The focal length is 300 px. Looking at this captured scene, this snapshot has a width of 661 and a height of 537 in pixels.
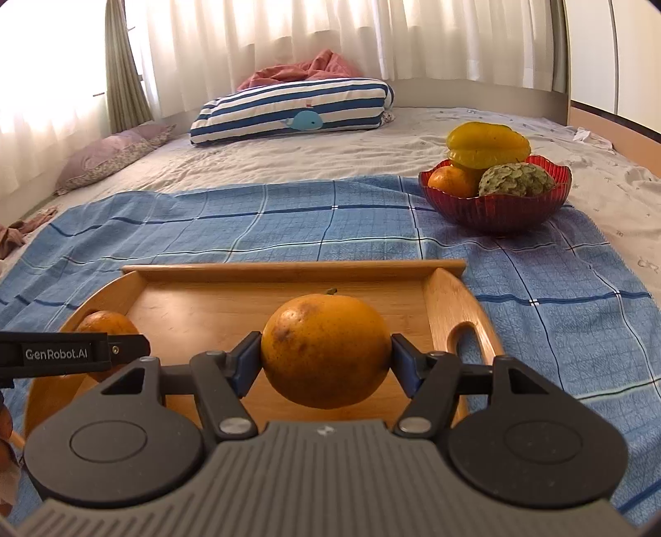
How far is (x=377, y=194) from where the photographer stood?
1.452ft

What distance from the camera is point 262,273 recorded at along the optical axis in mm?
289

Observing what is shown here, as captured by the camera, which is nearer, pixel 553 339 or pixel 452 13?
pixel 553 339

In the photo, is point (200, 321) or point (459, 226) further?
point (459, 226)

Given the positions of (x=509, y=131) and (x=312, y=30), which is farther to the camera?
(x=312, y=30)

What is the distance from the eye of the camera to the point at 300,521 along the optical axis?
0.109ft

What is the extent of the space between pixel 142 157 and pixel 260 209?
112.0 centimetres

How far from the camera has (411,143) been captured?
69.6 centimetres

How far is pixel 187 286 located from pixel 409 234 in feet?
0.815

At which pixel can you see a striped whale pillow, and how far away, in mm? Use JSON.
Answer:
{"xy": [289, 111], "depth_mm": 872}

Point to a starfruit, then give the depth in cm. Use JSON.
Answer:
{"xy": [488, 144], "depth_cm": 33.5}

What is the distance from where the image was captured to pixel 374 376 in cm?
11.5

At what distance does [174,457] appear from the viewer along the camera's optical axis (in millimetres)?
43

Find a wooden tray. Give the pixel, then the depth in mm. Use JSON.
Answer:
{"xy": [289, 267], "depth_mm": 285}

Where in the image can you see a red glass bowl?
(496, 210)

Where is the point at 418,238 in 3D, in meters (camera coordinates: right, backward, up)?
(0.102, -0.334, 0.028)

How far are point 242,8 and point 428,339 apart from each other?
1631mm

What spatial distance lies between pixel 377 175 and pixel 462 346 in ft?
1.104

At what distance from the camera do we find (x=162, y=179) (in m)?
0.679

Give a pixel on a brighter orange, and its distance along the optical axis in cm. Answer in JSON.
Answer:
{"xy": [326, 343], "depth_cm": 11.1}

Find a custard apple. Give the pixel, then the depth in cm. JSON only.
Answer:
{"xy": [517, 179], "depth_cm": 28.9}

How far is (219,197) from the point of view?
0.486 m

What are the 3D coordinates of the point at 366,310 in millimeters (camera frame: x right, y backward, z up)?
(16, -126, -19)
